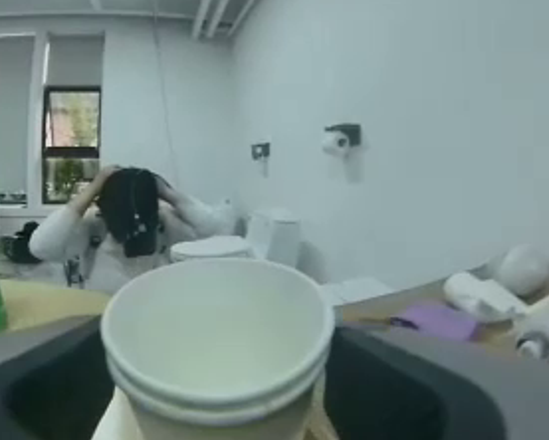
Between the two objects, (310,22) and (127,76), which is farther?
(127,76)

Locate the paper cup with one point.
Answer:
(213, 375)

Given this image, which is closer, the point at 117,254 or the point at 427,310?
the point at 427,310

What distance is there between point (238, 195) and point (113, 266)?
85.59 inches

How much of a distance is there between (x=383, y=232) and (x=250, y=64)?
2.07m

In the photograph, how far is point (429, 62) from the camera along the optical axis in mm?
946

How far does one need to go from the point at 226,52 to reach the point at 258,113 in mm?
1251

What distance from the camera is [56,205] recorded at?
285.6 centimetres

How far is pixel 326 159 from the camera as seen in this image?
1623mm

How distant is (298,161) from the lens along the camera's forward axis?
190.2 cm

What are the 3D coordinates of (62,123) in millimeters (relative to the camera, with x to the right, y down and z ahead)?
(-2341, -1031, 2708)

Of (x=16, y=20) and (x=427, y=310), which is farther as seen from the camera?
(x=16, y=20)

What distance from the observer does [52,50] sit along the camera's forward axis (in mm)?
2475

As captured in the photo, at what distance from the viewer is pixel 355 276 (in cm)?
143.9

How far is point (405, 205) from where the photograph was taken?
1.14m

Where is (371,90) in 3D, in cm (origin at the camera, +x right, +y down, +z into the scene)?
(43.9, -55.2, 123.8)

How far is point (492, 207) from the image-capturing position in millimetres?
821

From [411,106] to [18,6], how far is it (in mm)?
3781
